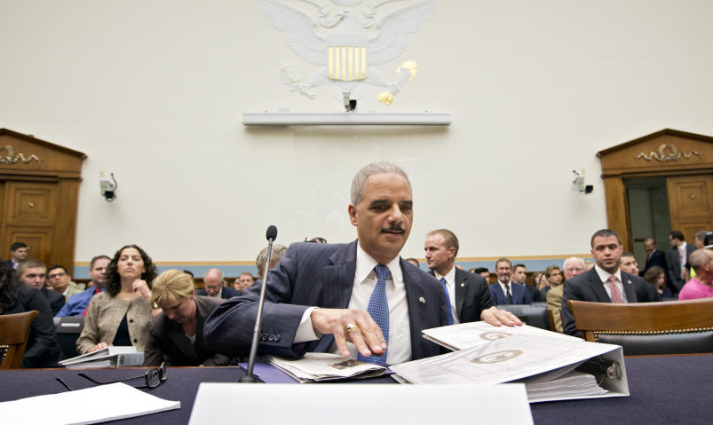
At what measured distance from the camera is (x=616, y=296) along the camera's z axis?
3022mm

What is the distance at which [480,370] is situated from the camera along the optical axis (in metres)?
0.74

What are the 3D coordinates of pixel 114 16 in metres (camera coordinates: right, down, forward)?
(-3.91, -3.17, 7.45)

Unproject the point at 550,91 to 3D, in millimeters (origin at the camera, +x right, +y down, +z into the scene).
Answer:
(3198, -1979, 7223)

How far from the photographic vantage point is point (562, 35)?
7337mm

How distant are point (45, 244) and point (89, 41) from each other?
10.8 ft

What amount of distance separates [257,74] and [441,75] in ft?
9.88

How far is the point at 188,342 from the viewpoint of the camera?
2.32 metres

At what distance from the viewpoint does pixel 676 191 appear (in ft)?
22.2

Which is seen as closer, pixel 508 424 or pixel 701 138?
pixel 508 424

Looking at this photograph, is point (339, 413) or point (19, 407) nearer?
point (339, 413)

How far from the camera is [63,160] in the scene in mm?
6945

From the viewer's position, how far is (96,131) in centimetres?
714

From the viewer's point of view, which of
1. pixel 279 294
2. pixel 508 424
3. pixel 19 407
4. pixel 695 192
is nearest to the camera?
pixel 508 424

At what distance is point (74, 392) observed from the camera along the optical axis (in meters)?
0.81

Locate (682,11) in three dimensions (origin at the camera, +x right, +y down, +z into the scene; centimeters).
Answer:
(540, -333, 720)

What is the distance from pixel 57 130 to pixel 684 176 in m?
9.73

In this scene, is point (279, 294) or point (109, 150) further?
point (109, 150)

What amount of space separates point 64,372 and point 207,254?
6059mm

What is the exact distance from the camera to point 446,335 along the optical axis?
3.41ft

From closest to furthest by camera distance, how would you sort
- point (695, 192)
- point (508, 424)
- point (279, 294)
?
point (508, 424) < point (279, 294) < point (695, 192)

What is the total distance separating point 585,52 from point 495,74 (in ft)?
4.99

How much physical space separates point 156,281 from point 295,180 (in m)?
4.95
